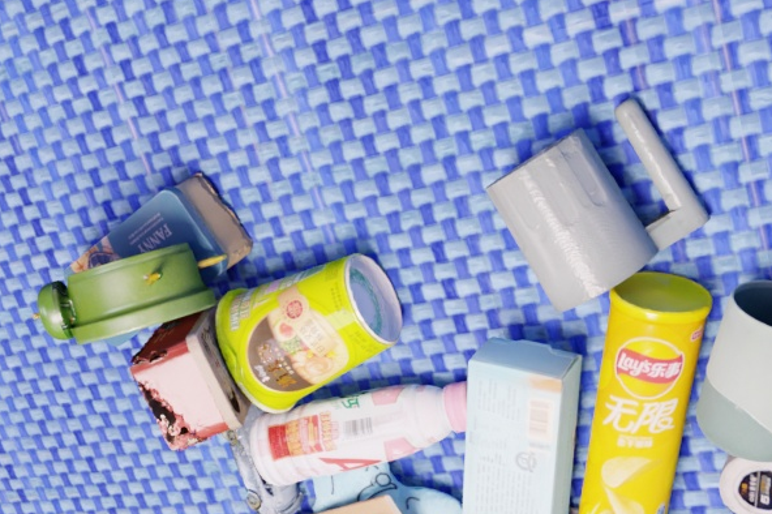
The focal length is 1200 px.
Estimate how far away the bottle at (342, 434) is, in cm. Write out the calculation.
Endpoints: (248, 455), (466, 404)
Real span ≈ 19.0 cm
Apparent span = √((466 − 248)² + (455 − 404)²) = 224 px
Distance = focal length × real span ÷ apparent span = 1200 × 19.0 ÷ 224 = 101.8 cm
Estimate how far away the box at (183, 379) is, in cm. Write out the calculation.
Endpoints: (165, 323), (209, 438)
Real span ≈ 10.4 cm
Apparent span = √((209 − 165)² + (438 − 323)²) = 123 px
Distance = focal length × real span ÷ apparent span = 1200 × 10.4 ÷ 123 = 101.5 cm
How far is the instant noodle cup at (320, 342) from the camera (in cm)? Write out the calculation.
Endpoints: (224, 360), (400, 302)
Real span ≈ 15.2 cm
Apparent span = √((400 − 224)² + (360 − 302)²) = 185 px
Distance = focal length × real span ÷ apparent span = 1200 × 15.2 ÷ 185 = 98.6 cm
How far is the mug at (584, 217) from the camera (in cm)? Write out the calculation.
Endpoints: (522, 254), (675, 159)
Real span ≈ 12.6 cm
Apparent span = √((675 − 522)² + (254 − 159)²) = 180 px
Distance = focal length × real span ÷ apparent span = 1200 × 12.6 ÷ 180 = 84.0 cm
